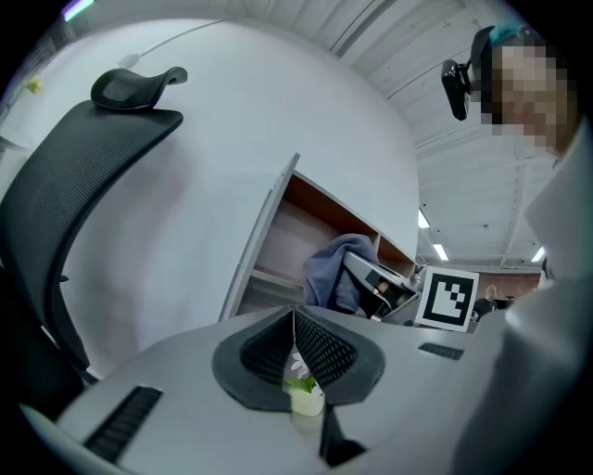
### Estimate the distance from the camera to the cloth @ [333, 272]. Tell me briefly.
About 21.7 cm from the camera.

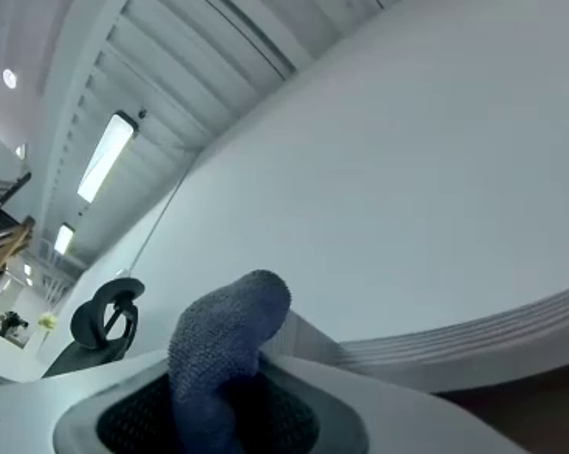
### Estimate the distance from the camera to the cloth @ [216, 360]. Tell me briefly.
About 7.2 cm from the camera.

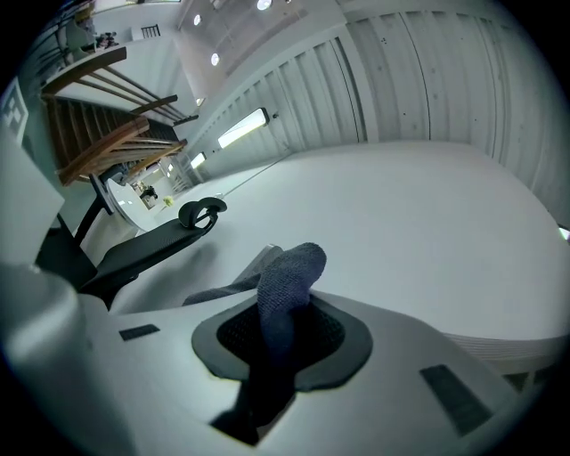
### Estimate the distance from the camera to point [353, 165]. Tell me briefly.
About 68.3 cm from the camera.

